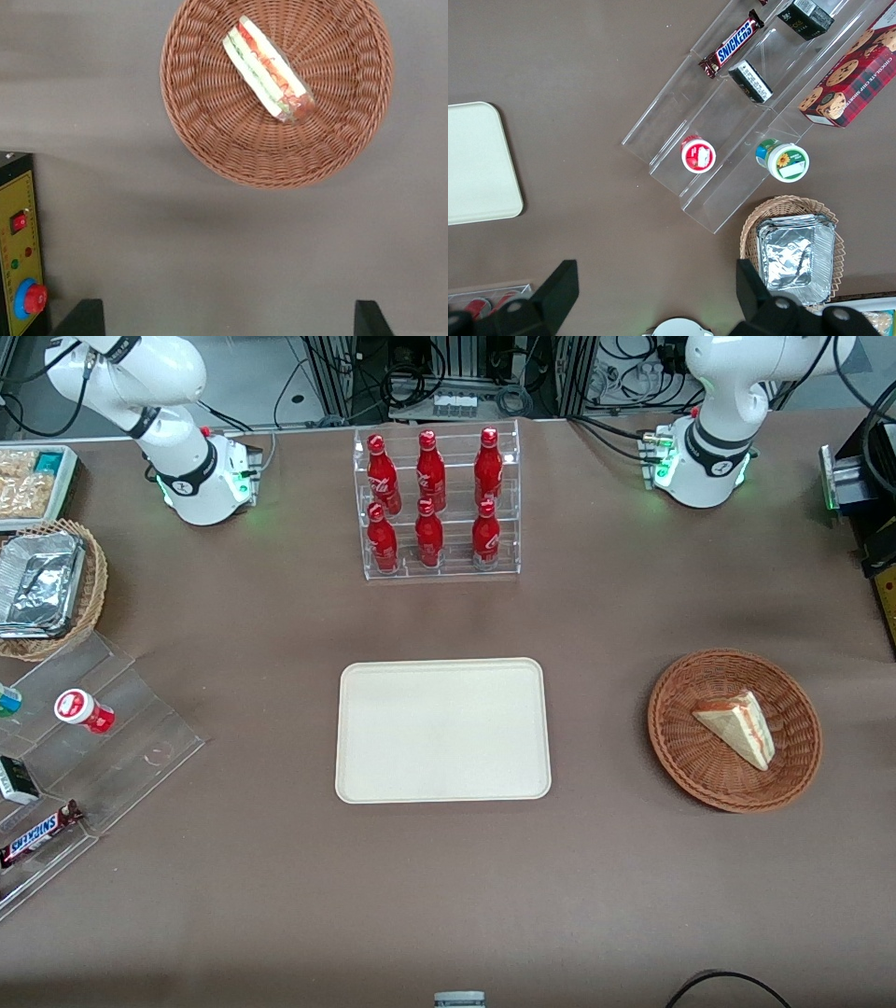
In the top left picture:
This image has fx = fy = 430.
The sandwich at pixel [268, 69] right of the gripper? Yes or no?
yes
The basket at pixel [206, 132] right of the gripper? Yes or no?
no
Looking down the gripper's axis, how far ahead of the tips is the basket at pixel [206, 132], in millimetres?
434 millimetres
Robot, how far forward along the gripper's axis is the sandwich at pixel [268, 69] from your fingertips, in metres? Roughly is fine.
0.35 metres
